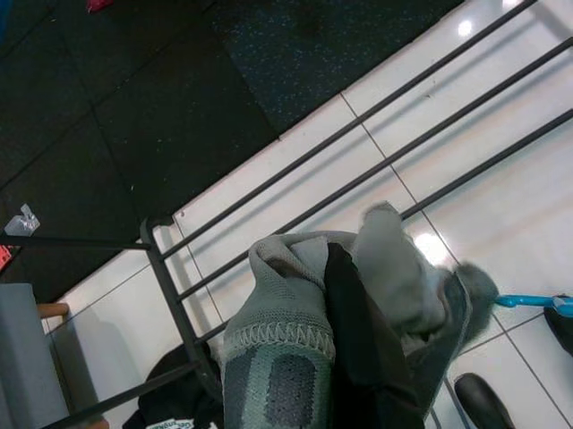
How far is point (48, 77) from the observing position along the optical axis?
44.83 inches

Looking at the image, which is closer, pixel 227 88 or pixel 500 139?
pixel 500 139

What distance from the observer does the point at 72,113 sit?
3.580 feet

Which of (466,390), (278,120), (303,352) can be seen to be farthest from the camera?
(278,120)

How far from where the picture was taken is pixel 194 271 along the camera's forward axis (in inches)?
36.26

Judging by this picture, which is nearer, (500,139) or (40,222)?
(500,139)

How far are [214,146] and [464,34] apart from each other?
62.6 cm

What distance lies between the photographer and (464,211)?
2.462 ft

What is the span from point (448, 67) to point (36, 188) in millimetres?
1182

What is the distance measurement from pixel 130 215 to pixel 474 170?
2.744 ft

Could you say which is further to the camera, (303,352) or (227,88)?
(227,88)

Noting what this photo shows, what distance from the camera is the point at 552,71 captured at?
71.8cm

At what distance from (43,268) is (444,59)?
1177 mm

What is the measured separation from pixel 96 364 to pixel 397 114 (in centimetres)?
101.4

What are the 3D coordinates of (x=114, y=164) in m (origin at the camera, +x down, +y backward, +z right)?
(-0.138, -1.019, -0.490)

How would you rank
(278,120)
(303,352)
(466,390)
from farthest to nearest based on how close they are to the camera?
(278,120), (466,390), (303,352)

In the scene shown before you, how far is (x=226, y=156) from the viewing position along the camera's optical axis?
0.916 m

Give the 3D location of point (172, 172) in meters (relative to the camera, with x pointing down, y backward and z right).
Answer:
(-0.106, -0.958, -0.306)

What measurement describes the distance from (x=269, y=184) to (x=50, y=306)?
2.365 ft

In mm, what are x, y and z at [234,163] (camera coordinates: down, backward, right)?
(-125, -908, -135)

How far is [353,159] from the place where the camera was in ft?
2.716

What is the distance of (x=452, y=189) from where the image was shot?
0.663m

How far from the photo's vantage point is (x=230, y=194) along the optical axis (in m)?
0.911
